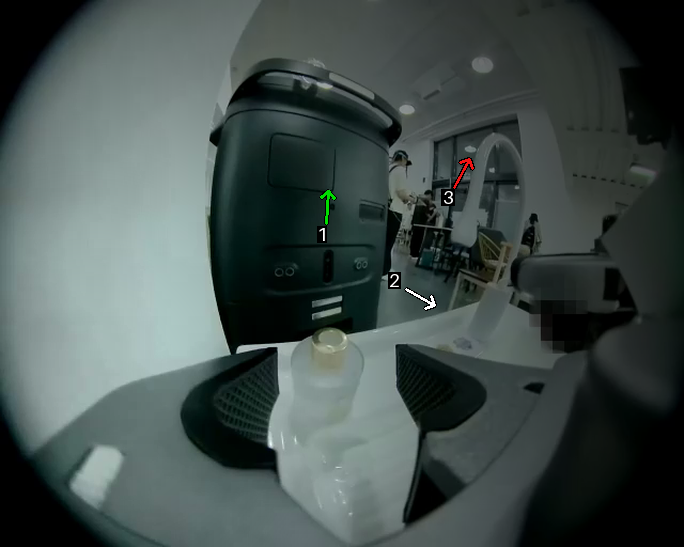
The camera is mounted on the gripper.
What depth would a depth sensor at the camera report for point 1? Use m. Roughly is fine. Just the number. 0.4
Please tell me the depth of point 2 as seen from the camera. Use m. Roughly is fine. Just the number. 1.5
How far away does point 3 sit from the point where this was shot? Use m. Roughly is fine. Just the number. 3.5
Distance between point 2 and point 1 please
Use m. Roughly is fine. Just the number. 1.6
